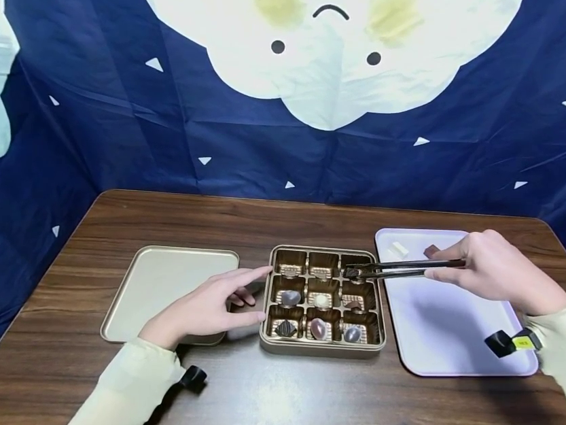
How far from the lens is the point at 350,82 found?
46.0 cm

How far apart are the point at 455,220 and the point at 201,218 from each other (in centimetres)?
55.5

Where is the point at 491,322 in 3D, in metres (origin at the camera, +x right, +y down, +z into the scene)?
(0.365, 0.213, 0.535)

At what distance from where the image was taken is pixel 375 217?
2.257ft

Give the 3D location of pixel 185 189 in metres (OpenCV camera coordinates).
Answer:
(-0.213, -0.055, 0.715)

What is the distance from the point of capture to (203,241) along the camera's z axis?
631mm

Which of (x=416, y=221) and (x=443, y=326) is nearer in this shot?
(x=443, y=326)

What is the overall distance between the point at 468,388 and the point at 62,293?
0.666 meters

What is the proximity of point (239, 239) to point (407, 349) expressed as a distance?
0.367 m

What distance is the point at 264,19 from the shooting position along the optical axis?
420mm

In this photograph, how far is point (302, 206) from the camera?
27.86 inches

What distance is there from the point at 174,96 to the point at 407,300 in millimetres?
549

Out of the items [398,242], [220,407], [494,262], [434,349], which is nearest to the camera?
[494,262]

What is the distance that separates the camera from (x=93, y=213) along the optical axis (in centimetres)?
67.8

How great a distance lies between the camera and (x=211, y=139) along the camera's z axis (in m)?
0.596

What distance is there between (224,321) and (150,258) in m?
0.227

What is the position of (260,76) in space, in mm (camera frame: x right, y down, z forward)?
(-33, -228, 487)

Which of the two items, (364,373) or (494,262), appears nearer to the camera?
(494,262)

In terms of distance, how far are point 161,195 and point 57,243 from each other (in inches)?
8.18

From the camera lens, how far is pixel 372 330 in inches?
19.60

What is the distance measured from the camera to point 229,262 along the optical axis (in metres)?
0.587

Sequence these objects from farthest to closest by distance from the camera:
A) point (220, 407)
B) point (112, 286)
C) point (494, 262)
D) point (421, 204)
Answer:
point (421, 204)
point (112, 286)
point (220, 407)
point (494, 262)

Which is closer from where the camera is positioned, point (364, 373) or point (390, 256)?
point (364, 373)
